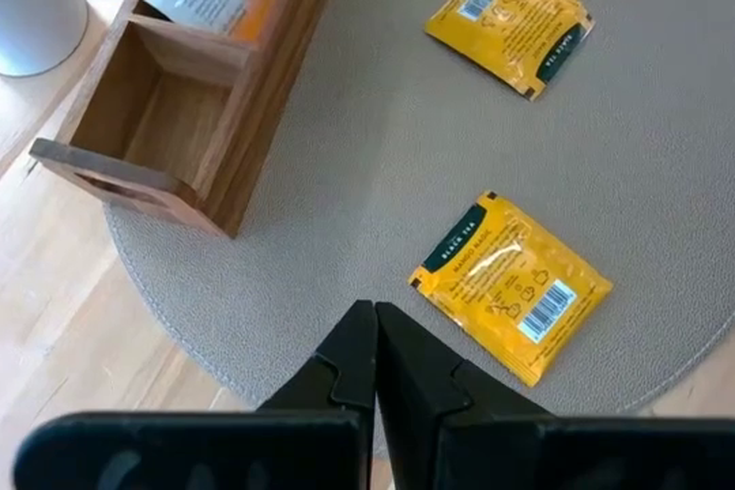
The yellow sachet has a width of 76 mm.
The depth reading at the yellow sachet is 218 mm.
